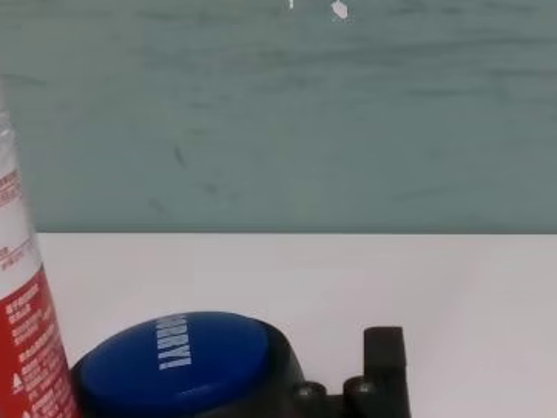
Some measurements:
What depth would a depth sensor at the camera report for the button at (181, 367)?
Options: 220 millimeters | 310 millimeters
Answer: 310 millimeters
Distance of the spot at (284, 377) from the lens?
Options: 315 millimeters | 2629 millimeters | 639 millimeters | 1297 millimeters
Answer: 315 millimeters
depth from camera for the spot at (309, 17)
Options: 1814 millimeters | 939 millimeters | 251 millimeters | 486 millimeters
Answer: 486 millimeters
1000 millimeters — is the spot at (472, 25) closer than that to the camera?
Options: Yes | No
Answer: Yes
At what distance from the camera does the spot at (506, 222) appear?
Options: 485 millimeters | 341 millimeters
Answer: 485 millimeters
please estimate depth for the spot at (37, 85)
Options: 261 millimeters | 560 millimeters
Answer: 560 millimeters
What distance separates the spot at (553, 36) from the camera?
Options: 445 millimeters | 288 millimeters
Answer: 445 millimeters
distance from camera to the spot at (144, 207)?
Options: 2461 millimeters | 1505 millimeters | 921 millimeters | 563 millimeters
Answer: 563 millimeters
